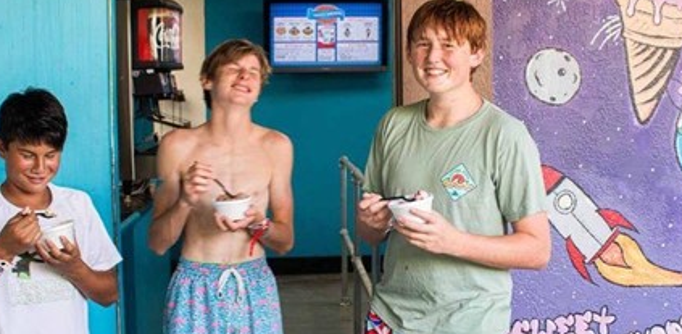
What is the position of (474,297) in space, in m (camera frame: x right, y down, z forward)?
(0.27, 0.27, 2.02)

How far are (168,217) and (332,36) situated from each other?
426 cm

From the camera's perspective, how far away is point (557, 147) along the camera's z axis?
2745 mm

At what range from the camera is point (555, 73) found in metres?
2.73

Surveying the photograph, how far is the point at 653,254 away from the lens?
2.81 m

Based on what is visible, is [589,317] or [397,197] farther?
[589,317]

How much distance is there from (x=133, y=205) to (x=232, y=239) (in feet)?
5.32

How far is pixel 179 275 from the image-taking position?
247 cm

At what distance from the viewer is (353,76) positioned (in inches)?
264

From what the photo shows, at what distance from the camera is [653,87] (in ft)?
9.03

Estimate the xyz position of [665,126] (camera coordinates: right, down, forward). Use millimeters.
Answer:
(910, -113, 2769)

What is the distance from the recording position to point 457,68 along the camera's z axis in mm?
2052

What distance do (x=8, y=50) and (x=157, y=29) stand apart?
6.96 feet

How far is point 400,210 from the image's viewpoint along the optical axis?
6.25 ft

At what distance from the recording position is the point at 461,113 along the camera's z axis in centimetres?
208

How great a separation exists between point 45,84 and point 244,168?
640 millimetres

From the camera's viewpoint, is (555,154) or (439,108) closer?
(439,108)

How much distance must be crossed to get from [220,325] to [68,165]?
27.2 inches

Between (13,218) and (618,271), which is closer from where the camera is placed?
(13,218)

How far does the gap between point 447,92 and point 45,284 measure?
997 millimetres

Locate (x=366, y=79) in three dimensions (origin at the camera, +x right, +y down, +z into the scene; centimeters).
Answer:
(18, -59, 672)
